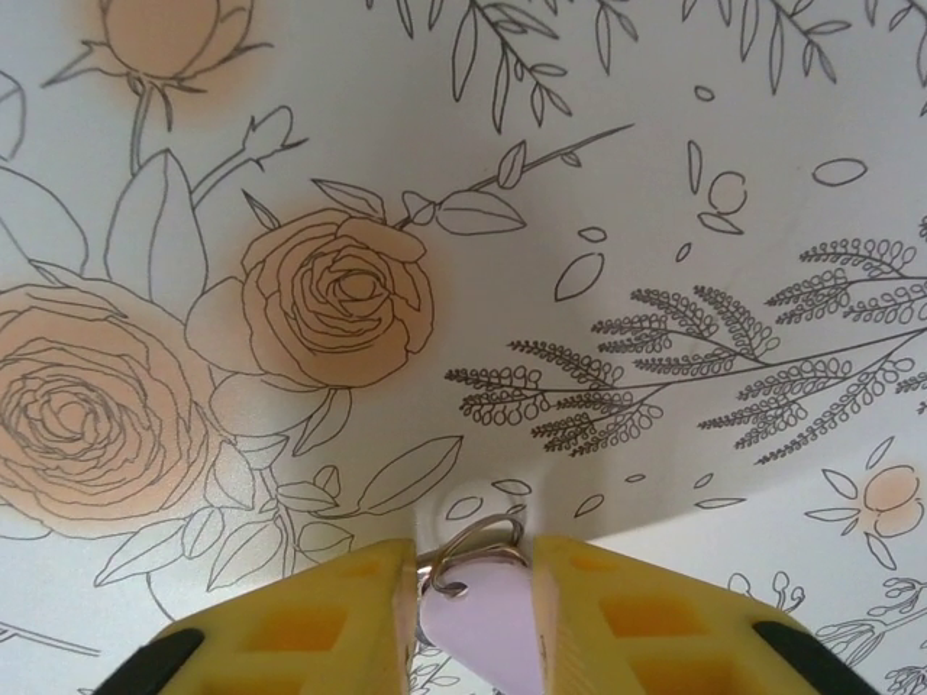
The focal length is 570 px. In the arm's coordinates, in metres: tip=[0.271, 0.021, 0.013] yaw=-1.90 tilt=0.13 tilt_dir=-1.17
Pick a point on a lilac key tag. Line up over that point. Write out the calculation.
Lilac key tag: pixel (478, 616)
Where the gripper would land: (472, 550)
Offset right in the picture ≈ 0.000 m
Offset up in the picture ≈ -0.017 m
Picture right, in the arm's axes = (cos(yaw), sin(yaw)) = (cos(-1.90), sin(-1.90)) = (-0.323, -0.946)
Picture up, in the arm's axes = (-sin(yaw), cos(yaw)) = (0.946, -0.323)
Move = offset right × picture right + offset up × picture up = 0.000 × (-0.323, -0.946) + (-0.017) × (0.946, -0.323) = (-0.016, 0.005) m
Target = tip + move = (0.271, 0.021) + (-0.016, 0.005) = (0.255, 0.026) m
Distance to move = √((-0.016)² + 0.005²) = 0.017 m
Lined up to begin with (within 0.02 m)? 0.017 < 0.02, so yes
